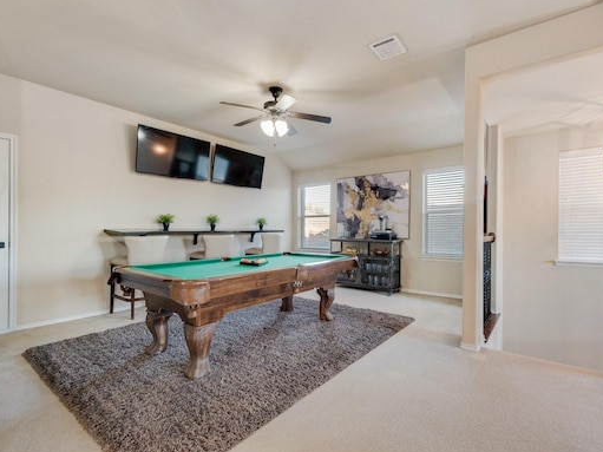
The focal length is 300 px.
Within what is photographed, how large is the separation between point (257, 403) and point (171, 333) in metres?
1.65

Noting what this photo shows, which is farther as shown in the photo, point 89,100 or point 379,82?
point 89,100

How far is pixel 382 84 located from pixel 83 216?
4009 millimetres

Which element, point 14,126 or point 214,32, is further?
point 14,126

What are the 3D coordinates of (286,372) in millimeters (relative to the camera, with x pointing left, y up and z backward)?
(111, -1135, -2280)

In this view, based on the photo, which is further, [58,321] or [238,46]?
[58,321]

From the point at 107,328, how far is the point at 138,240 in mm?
1036

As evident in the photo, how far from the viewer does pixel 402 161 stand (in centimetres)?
527

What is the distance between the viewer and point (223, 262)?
131 inches

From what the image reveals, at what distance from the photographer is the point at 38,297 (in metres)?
3.56

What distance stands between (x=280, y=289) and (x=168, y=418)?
1.28 m

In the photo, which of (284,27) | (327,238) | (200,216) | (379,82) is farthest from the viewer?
(327,238)

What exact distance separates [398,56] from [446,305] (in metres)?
3.35

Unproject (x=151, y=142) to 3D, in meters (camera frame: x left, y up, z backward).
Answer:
(2.14, 1.20, -4.37)

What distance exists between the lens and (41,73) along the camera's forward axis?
3.30m

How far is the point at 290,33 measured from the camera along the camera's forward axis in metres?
2.49

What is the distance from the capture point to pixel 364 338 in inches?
116

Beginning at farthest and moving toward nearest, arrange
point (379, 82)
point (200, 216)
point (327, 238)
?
1. point (327, 238)
2. point (200, 216)
3. point (379, 82)

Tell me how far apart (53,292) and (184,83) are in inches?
115

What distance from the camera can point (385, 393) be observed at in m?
1.99

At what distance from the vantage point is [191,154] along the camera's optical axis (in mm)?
4858

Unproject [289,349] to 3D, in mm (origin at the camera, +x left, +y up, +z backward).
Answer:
(98, -1130, -2680)

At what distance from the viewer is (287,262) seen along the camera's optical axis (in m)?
3.21
